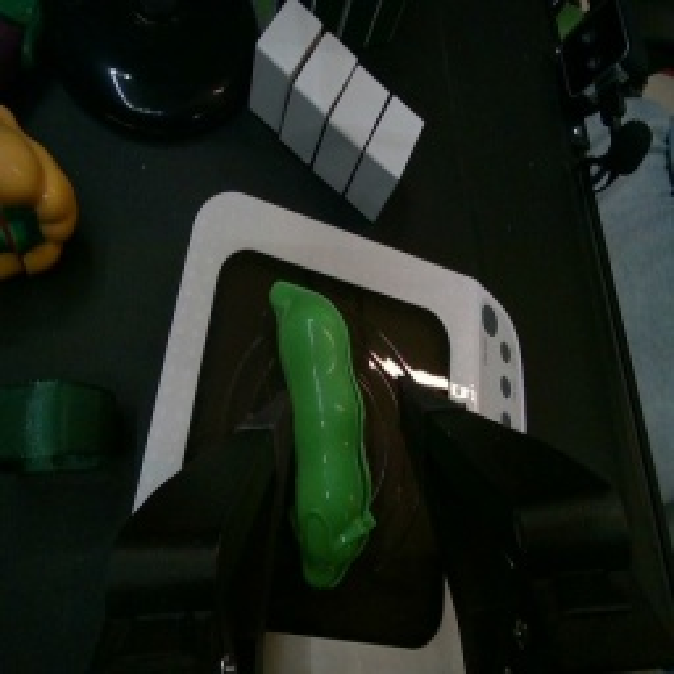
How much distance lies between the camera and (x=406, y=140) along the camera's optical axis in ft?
0.781

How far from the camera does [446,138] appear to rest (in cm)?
31.5

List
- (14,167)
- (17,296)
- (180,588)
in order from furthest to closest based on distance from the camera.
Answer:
(17,296) > (14,167) > (180,588)

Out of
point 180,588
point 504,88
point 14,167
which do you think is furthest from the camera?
point 504,88

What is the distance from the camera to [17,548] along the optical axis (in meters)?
0.178

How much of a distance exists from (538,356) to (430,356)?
13.3 centimetres

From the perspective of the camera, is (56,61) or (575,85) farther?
(575,85)

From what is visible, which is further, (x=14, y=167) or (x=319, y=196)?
(x=319, y=196)

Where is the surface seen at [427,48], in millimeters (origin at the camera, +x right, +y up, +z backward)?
(72, 176, -329)

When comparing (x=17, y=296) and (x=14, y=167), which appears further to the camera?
(x=17, y=296)

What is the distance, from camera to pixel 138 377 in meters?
0.206

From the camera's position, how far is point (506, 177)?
0.328 metres

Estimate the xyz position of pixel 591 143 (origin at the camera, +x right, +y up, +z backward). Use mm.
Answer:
(231, 135, -374)

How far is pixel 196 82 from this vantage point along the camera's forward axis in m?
0.238

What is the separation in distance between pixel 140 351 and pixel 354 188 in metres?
0.140

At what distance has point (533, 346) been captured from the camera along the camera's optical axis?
11.89 inches

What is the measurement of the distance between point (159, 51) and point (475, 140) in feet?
0.753

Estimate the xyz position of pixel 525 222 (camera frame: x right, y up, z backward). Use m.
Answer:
(0.148, 0.070, -0.324)

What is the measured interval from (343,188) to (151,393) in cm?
14.4

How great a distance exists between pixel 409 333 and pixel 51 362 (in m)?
0.175

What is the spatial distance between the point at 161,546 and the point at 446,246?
0.259 m

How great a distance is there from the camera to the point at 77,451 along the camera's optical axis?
15.4cm

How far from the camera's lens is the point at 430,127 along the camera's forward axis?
31.3 centimetres
